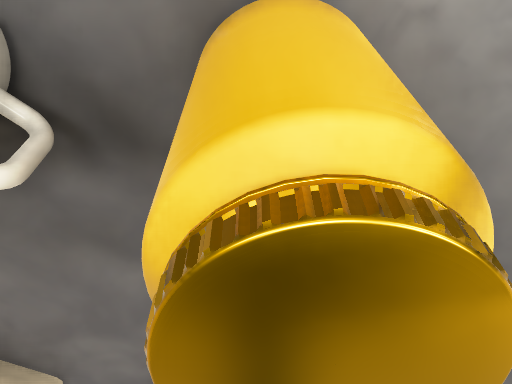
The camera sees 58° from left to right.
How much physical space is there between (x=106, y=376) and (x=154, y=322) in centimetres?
33.8

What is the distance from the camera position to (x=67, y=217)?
0.300 m

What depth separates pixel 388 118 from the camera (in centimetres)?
10.4

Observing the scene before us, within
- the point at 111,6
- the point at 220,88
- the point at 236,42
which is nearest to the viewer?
the point at 220,88

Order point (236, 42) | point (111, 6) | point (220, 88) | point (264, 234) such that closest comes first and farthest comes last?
1. point (264, 234)
2. point (220, 88)
3. point (236, 42)
4. point (111, 6)

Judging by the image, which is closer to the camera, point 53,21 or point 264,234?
point 264,234

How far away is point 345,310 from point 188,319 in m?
0.032

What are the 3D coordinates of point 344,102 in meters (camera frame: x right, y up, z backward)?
(0.020, 0.021, -0.106)

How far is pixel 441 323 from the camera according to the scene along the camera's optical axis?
9.4cm

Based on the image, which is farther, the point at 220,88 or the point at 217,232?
the point at 220,88

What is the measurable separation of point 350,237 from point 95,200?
0.242m

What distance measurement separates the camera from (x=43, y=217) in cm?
30.0

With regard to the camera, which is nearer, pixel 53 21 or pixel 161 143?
pixel 53 21

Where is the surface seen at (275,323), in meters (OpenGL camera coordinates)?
(0.004, -0.027, -0.094)

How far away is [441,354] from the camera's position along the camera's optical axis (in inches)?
3.93

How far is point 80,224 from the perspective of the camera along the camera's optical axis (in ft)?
0.996

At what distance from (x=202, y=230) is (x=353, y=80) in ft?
0.191

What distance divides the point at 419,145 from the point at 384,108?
0.012m

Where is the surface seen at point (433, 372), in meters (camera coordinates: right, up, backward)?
(0.040, -0.040, -0.103)

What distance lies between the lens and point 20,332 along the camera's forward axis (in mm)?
359

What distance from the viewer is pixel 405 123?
105mm

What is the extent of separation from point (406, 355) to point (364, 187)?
3.9 centimetres

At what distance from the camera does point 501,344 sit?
0.098 meters
